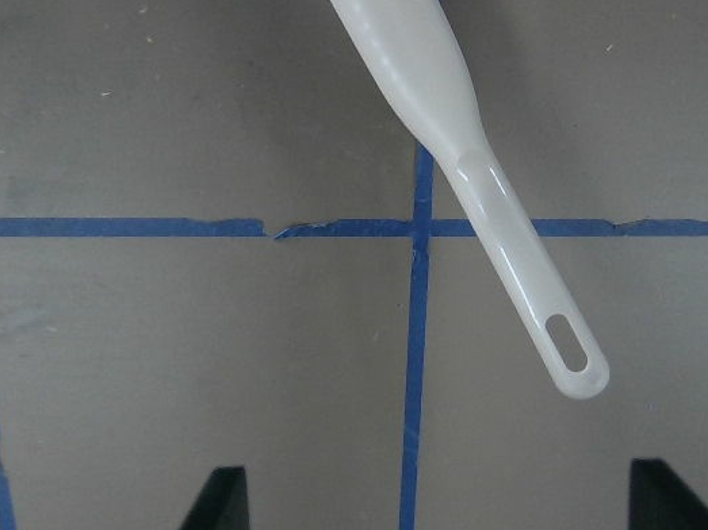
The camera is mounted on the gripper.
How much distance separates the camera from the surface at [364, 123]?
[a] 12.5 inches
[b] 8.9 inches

[a]

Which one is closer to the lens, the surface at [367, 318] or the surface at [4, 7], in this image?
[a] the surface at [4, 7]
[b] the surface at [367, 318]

[a]

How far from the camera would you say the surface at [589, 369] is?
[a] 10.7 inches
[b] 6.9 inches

[a]

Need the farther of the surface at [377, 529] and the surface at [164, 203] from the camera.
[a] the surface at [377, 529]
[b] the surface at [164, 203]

[a]

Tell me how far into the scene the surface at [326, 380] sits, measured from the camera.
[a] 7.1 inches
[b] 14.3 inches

[b]

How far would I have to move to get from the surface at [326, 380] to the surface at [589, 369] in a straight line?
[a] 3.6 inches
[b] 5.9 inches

[b]

